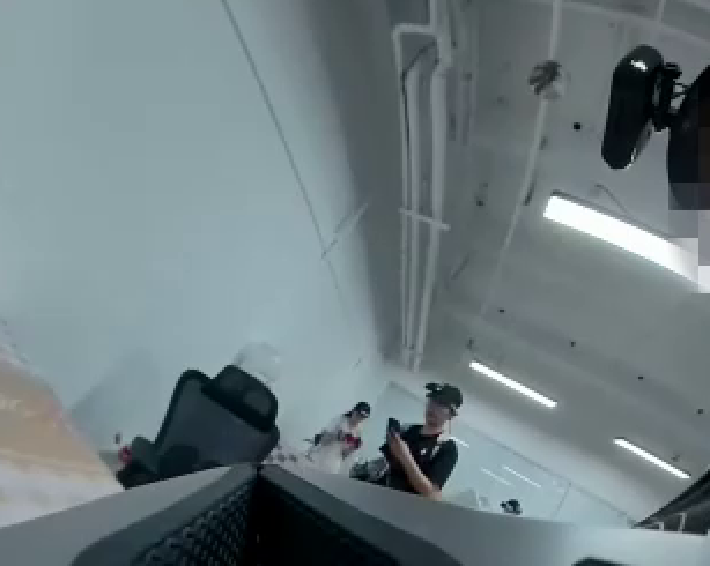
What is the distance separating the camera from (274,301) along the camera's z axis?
2.067 meters

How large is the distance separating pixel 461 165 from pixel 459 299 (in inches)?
92.62

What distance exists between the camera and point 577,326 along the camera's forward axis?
3.686 meters

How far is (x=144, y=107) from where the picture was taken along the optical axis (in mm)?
916

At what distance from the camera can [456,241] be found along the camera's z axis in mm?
3678

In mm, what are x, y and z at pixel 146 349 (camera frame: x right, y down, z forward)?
(-876, 295, 1294)

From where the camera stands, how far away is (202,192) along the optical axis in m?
1.278

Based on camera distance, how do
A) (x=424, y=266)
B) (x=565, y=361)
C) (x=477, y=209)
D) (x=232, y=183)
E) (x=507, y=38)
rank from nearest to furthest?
(x=232, y=183) → (x=507, y=38) → (x=424, y=266) → (x=477, y=209) → (x=565, y=361)

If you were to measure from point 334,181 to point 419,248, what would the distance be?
39.22 inches

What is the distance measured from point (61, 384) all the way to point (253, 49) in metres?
1.524

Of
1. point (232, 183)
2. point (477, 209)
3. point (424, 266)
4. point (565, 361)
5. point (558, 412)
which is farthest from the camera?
point (558, 412)

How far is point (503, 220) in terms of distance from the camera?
337.2cm

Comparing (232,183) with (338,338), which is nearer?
(232,183)

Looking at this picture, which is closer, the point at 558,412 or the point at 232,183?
the point at 232,183

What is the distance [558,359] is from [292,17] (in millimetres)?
4392

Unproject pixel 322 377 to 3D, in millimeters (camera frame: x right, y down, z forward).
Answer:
(-289, 914, 3301)

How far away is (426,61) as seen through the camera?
5.387 feet

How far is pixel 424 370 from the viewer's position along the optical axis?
17.103 ft

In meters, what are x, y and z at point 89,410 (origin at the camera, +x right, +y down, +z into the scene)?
(-1.057, 0.538, 1.099)

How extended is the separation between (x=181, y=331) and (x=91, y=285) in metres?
0.545

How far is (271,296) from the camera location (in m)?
2.022

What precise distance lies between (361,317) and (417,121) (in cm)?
211.7

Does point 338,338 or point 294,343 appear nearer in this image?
point 294,343
